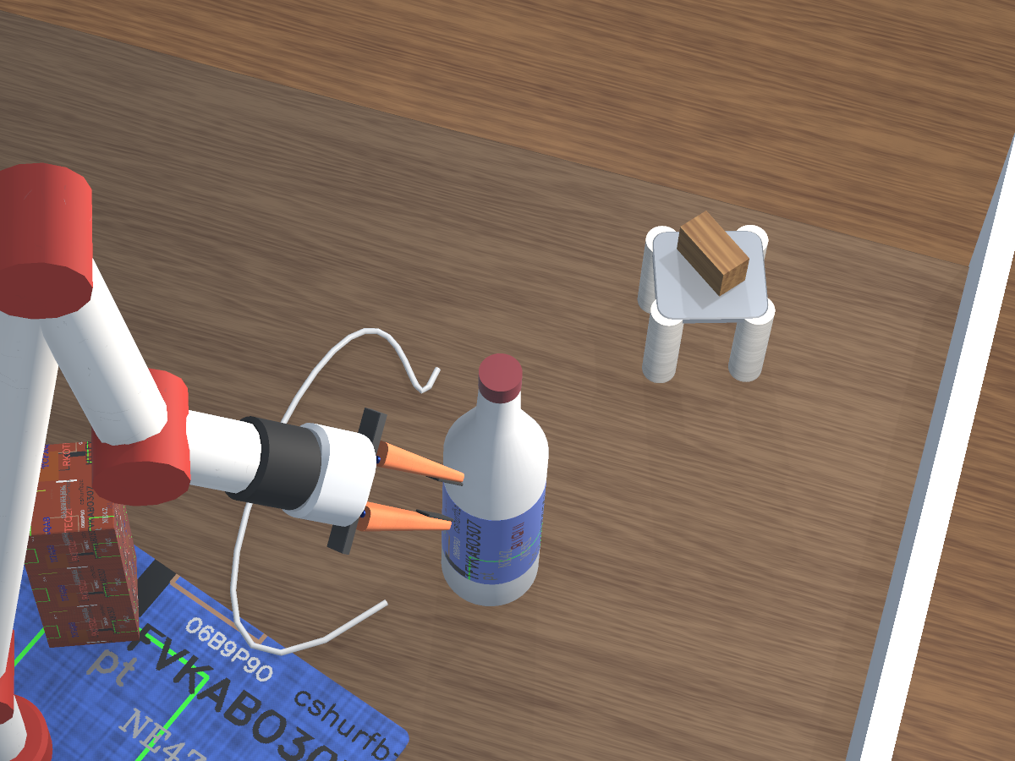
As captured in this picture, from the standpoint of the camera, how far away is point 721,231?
2.07 m

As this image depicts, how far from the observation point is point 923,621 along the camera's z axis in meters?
1.83

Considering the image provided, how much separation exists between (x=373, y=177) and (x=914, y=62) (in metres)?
1.28

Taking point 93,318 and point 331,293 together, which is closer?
point 93,318

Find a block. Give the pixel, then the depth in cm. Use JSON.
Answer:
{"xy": [712, 253], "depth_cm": 206.2}

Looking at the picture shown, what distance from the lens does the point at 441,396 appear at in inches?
84.07

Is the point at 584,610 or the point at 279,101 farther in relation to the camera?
the point at 279,101

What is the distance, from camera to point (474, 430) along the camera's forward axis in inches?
73.13

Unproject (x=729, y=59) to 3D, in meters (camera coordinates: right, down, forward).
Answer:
(0.280, -0.404, 3.325)

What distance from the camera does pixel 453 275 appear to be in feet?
7.19

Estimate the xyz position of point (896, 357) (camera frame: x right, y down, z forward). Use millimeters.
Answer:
(319, -19, 2166)

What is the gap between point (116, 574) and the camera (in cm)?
191.5

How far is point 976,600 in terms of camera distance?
296.8 centimetres

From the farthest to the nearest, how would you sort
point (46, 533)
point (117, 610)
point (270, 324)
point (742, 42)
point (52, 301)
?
point (742, 42)
point (270, 324)
point (117, 610)
point (46, 533)
point (52, 301)

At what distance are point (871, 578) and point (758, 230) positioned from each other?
0.957 ft

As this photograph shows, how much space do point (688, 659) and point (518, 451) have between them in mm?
266

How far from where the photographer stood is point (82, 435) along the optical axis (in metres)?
2.11

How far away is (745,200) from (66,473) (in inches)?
59.35
